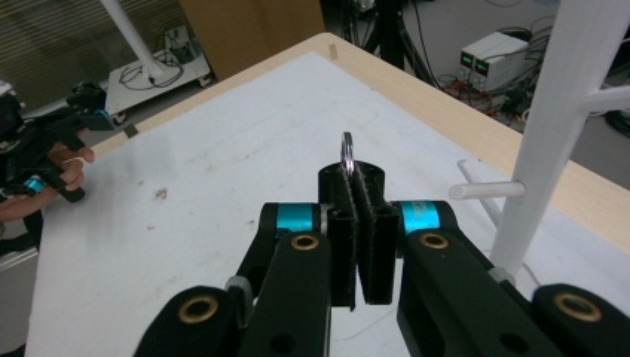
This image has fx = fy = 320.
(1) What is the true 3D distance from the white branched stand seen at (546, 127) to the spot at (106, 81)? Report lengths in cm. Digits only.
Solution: 285.2
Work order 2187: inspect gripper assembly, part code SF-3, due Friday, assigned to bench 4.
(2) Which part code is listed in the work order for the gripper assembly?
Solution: The part code listed is SF-3.
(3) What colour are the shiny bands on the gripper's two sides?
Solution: The shiny bands are bright blue.
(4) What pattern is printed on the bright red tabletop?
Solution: The tabletop isn't bright red or patterned; it has a plain white surface with a light wood edge.
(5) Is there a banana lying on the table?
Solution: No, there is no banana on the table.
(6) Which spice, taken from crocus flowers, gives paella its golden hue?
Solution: Saffron
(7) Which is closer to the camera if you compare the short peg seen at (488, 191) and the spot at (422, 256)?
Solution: spot at (422, 256)
